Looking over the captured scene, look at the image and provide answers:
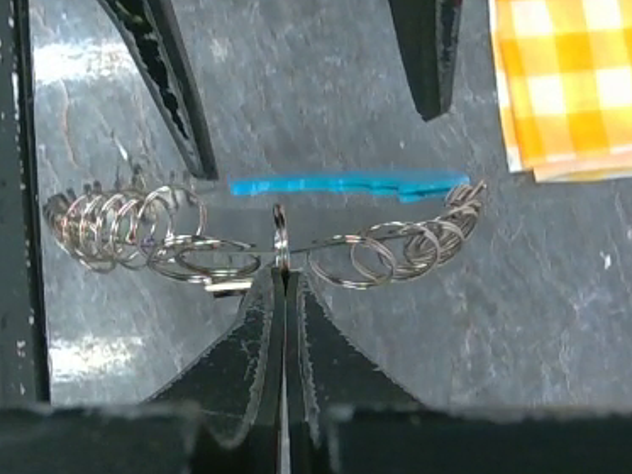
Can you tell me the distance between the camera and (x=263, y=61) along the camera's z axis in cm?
39.5

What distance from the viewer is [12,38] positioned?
0.370 metres

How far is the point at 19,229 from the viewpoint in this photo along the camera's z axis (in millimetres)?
373

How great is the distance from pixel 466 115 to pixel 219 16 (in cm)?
16.5

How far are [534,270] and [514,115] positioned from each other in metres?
0.099

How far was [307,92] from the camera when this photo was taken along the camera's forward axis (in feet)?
1.312

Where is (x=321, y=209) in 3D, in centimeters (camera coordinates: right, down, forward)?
(0.3, -1.7, 40.3)

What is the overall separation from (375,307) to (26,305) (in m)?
0.204

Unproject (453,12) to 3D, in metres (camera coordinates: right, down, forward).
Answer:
(0.026, -0.043, 0.126)

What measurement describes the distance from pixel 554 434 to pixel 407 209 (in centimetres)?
38.2

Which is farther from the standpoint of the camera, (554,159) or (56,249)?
(554,159)

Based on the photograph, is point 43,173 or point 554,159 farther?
point 554,159

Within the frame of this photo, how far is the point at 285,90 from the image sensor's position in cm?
39.8

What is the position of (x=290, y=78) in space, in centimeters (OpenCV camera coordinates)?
(-1.6, -9.6, 39.8)

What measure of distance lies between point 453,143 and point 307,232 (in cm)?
10.8

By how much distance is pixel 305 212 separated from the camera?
0.402m

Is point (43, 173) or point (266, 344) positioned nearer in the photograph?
point (266, 344)

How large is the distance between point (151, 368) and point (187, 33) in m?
0.199

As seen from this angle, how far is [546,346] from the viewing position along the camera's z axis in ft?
1.408

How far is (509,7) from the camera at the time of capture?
415 millimetres

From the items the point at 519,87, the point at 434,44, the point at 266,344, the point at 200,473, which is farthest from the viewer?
the point at 519,87

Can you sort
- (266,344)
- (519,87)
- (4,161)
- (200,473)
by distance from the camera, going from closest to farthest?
1. (200,473)
2. (266,344)
3. (4,161)
4. (519,87)

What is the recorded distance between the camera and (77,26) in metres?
0.377
